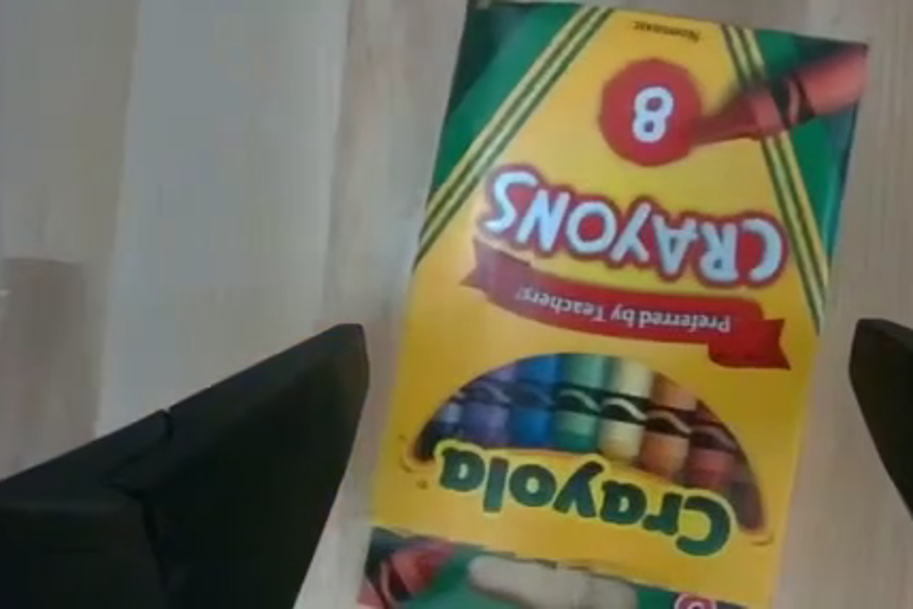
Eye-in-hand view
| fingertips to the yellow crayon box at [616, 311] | 9 mm |
